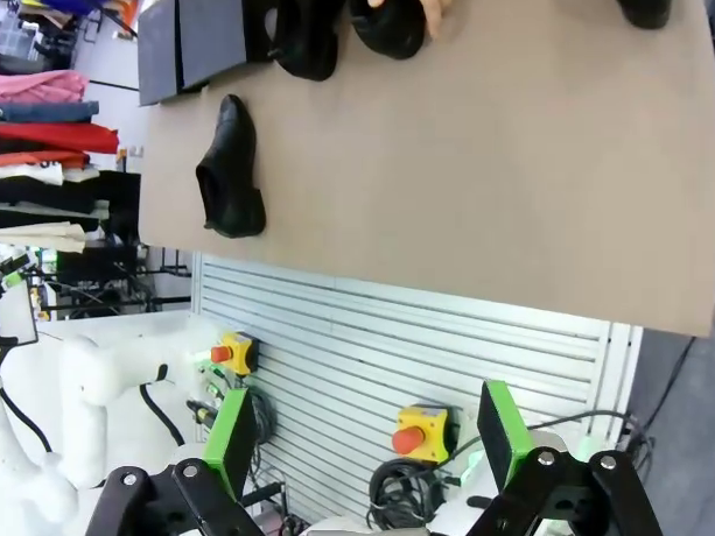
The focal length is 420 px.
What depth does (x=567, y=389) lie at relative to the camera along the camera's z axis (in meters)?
0.528

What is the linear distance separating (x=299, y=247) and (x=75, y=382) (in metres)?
0.570

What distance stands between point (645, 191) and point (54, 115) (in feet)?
7.306

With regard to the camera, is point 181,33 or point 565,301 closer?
point 565,301

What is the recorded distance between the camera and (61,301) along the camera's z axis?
283.6cm

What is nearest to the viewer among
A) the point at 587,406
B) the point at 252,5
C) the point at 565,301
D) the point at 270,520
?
the point at 565,301

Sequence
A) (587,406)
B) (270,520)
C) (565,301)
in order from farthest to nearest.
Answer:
1. (270,520)
2. (587,406)
3. (565,301)

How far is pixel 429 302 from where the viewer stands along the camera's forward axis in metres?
0.667

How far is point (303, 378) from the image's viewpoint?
2.802 feet

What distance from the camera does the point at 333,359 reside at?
80.0cm

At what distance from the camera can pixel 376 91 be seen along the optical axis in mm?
548

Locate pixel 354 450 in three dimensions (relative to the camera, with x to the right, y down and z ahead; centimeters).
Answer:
(-0.7, 35.6, 77.6)

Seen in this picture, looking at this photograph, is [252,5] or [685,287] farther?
[252,5]

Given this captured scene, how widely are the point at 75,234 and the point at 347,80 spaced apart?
1.772 metres

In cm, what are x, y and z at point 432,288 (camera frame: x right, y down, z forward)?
(9.1, 2.5, 51.0)

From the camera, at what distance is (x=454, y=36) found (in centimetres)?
47.0

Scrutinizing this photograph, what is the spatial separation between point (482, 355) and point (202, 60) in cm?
72.2

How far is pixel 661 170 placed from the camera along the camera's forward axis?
33.7 centimetres

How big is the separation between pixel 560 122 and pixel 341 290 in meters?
0.495

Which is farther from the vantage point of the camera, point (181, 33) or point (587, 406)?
point (181, 33)

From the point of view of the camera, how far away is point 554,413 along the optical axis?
21.19 inches

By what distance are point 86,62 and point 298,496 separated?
5.862 metres

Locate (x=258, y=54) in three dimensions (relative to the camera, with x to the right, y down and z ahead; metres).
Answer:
(-0.171, -0.369, 0.652)
